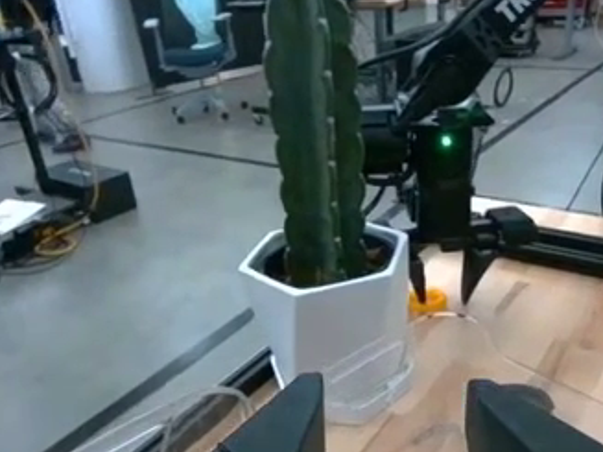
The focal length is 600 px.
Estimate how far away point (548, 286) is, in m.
0.695
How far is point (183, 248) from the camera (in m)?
2.960
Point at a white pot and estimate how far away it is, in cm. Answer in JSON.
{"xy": [336, 323], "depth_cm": 46.5}
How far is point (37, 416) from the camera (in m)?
1.932
